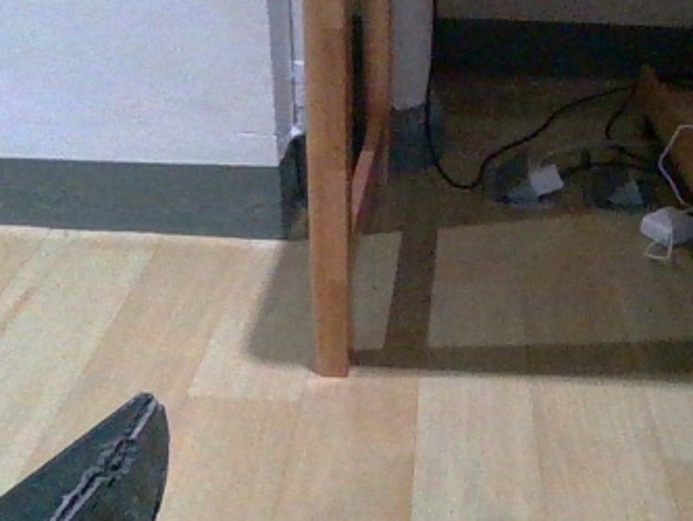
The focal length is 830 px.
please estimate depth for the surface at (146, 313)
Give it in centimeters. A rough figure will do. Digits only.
100
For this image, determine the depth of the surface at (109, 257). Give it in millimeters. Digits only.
1109
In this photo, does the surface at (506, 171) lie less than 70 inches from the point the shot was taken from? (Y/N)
Y.
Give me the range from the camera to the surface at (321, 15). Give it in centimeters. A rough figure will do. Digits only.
71
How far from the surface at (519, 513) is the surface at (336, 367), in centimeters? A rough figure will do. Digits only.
25
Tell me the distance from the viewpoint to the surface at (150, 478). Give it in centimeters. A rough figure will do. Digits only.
10
